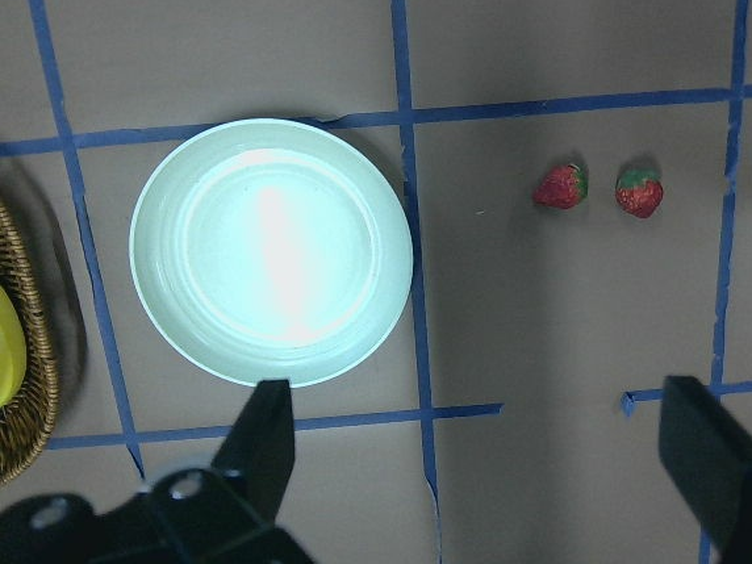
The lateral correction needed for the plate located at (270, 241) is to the left.
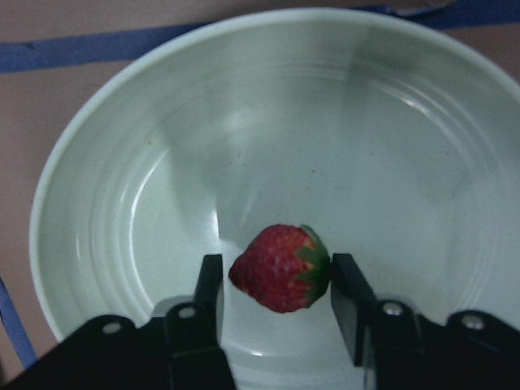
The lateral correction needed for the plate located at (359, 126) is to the right.
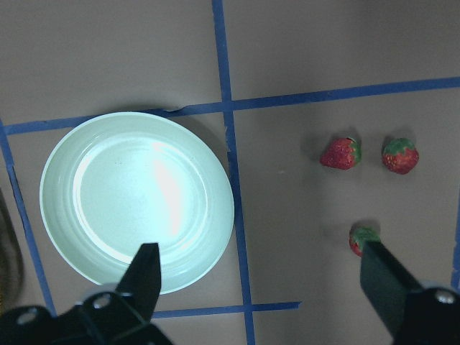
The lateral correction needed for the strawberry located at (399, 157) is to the right.
